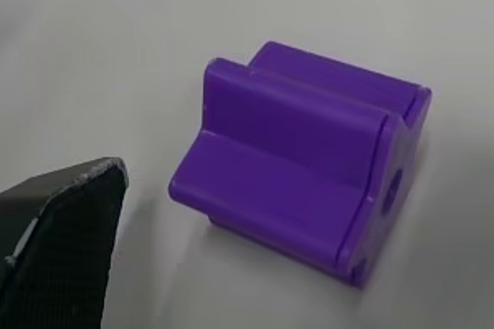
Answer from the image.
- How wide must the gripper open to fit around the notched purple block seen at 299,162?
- 3.4 cm.
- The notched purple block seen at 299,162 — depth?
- 9.6 cm.
